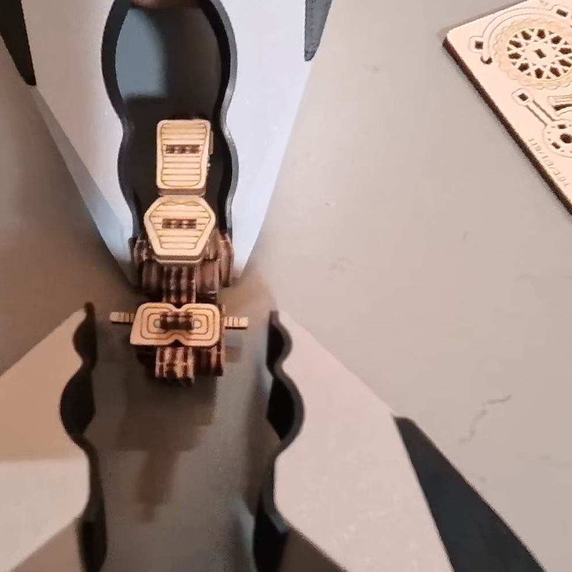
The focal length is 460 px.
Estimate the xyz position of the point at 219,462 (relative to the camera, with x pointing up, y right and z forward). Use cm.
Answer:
(-5.6, -2.2, 13.7)

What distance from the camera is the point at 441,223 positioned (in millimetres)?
185

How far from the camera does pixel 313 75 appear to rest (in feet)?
0.669

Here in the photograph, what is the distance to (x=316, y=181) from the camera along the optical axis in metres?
0.184

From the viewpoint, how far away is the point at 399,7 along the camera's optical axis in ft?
0.735

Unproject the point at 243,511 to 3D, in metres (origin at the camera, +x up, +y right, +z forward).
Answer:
(-0.069, -0.014, 0.132)

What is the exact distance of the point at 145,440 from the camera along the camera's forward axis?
0.135m

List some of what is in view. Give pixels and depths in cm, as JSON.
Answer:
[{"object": "model", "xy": [179, 230], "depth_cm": 12.4}]

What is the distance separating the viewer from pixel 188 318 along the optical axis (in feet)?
0.393

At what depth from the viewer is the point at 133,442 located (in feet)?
0.440

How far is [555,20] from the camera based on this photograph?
0.228 m
